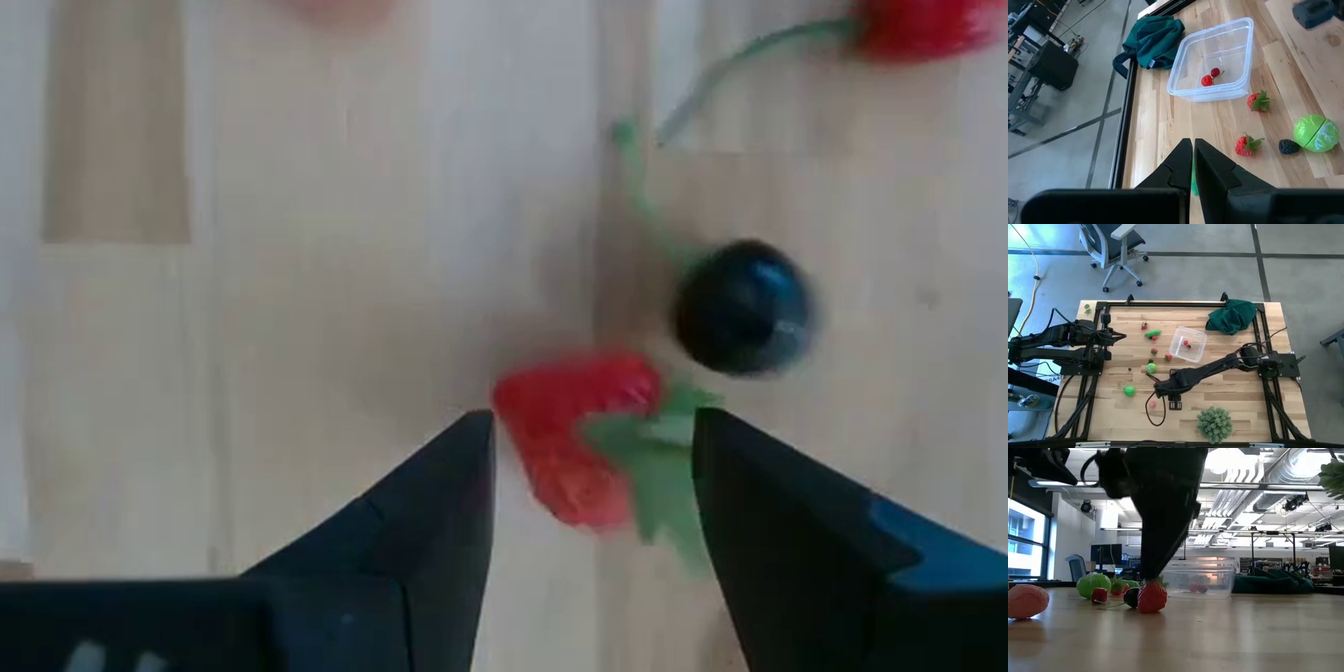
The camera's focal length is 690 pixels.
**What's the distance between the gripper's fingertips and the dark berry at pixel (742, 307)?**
3.4 cm

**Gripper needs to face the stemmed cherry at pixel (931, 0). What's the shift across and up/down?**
5.5 cm to the right, 6.6 cm up

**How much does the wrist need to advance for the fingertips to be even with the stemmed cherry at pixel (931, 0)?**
2.9 cm

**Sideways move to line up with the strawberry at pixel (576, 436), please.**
0.4 cm to the left

